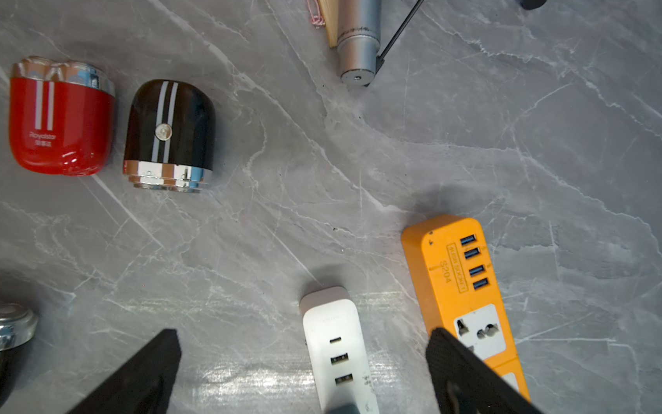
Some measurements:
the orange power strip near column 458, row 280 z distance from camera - 20 cm
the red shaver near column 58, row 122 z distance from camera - 15 cm
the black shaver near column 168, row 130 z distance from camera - 16 cm
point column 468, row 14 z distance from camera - 23 cm
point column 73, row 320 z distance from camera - 18 cm
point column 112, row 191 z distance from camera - 18 cm
